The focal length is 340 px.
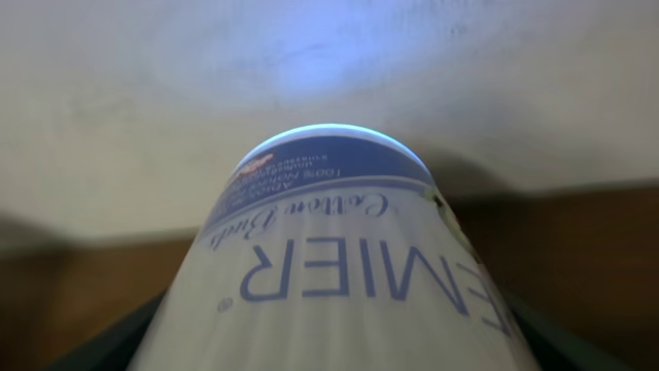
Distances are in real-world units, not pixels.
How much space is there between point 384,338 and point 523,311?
0.141 ft

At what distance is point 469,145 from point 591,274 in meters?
0.10

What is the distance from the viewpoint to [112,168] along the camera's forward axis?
0.28m

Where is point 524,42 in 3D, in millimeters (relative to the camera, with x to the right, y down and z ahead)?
(95, -67, 158)

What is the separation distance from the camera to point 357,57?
176mm

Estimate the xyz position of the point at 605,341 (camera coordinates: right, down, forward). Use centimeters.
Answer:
(14.2, 8.0, 16.8)

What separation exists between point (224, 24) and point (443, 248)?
0.531 feet

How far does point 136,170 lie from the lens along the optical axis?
0.28 meters

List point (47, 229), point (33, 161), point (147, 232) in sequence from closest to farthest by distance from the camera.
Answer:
point (33, 161) → point (147, 232) → point (47, 229)

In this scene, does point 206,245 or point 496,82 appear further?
point 496,82

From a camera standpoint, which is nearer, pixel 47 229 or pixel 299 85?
pixel 299 85

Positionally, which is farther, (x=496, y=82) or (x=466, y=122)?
(x=466, y=122)

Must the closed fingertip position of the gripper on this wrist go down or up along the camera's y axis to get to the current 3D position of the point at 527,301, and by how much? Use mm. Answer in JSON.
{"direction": "down", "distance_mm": 33}

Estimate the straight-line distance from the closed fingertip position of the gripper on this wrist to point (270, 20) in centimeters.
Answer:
14.0

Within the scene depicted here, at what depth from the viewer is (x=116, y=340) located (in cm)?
6.1

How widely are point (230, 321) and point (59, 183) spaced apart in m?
0.36

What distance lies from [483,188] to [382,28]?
0.461ft

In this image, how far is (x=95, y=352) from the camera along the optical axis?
0.190 feet

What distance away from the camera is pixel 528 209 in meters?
0.23

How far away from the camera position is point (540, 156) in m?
0.21

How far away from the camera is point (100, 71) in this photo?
8.09 inches

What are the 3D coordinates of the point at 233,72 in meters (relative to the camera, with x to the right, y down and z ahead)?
(-0.054, -0.064, 0.193)

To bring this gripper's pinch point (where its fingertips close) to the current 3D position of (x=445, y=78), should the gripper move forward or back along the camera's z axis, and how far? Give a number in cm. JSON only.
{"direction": "forward", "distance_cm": 8.3}

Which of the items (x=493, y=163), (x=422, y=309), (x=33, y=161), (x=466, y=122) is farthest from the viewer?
(x=33, y=161)

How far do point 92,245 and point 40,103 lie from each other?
211 millimetres

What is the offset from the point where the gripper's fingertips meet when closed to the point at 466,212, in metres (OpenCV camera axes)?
(0.102, -0.014, 0.147)

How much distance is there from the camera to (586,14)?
0.15m
